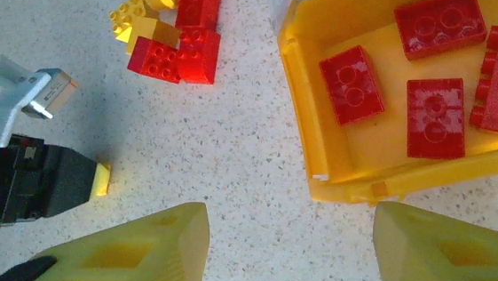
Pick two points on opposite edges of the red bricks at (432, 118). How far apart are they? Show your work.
Actual size ≈ 3.2 cm
Endpoints: (407, 118), (463, 118)
Apparent size = 463 - 407 = 56 px
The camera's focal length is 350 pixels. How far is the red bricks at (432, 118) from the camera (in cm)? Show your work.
Depth = focal length * actual size / apparent size = 350 * 3.2 / 56 = 20.0 cm
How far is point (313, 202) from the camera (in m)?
0.26
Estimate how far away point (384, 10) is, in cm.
22.7
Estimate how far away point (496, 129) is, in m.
0.19
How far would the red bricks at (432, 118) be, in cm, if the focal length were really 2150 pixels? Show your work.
Depth = focal length * actual size / apparent size = 2150 * 3.2 / 56 = 122.9 cm
